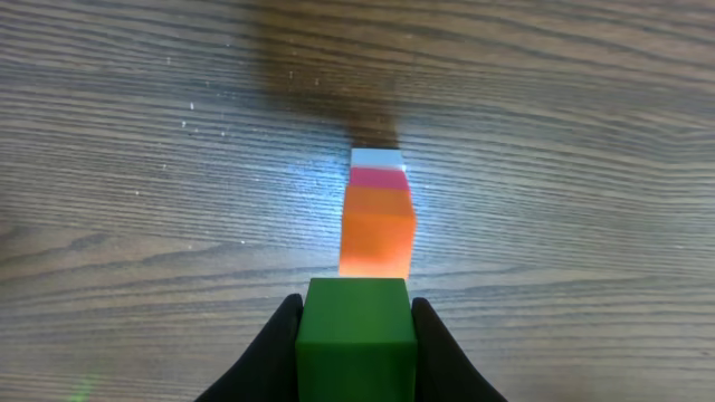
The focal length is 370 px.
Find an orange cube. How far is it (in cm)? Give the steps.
Position in the image: (378, 212)
Endpoints: (342, 230), (414, 235)
Size in the image = √((414 − 342)² + (235 − 230)²) = 72 px
Actual size ≈ 2.5 cm
Depth = focal length × actual size ÷ size in the image = 370 × 2.5 ÷ 72 = 12.8 cm
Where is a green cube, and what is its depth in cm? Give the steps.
Position in the image: (355, 342)
Endpoints: (296, 340), (416, 340)
Size in the image = 416 − 296 = 120 px
Actual size ≈ 2.6 cm
Depth = focal length × actual size ÷ size in the image = 370 × 2.6 ÷ 120 = 8.0 cm
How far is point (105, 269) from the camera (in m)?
0.226
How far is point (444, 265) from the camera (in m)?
0.223
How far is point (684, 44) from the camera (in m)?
0.174
